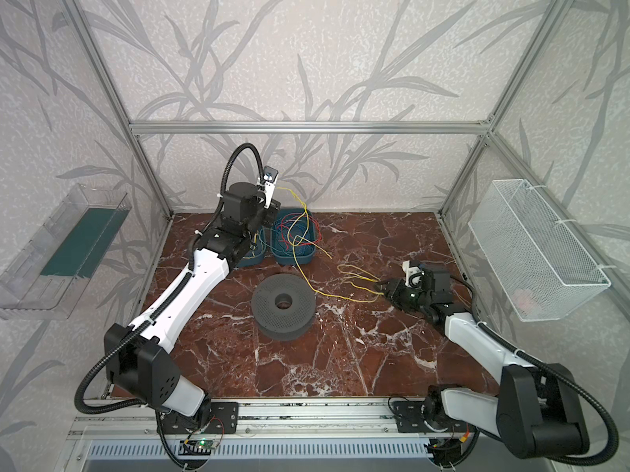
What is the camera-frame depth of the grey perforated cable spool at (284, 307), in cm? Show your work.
Edges: (252, 307), (315, 307)
Actual size ~ 19.1 cm
Apparent size = 315 - 252 = 63 px
Focal length ~ 290 px
Depth = focal length * actual size / apparent size = 290 * 19.1 / 63 = 87.9 cm
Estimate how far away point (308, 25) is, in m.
0.77
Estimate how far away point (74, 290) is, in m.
0.62
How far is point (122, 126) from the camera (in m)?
0.94
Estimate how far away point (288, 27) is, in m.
0.77
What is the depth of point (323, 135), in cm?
102.0
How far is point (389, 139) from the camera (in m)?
1.03
